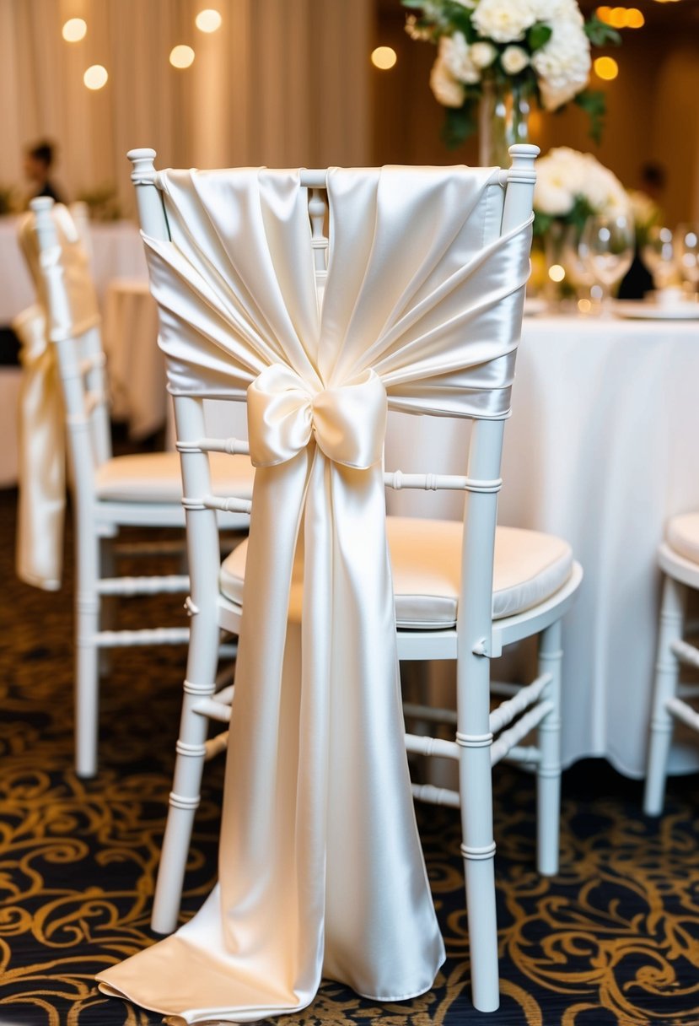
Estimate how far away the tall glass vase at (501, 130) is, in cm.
226.2
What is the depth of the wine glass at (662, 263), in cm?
237.9
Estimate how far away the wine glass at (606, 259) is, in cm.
222.3
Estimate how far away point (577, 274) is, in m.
2.330
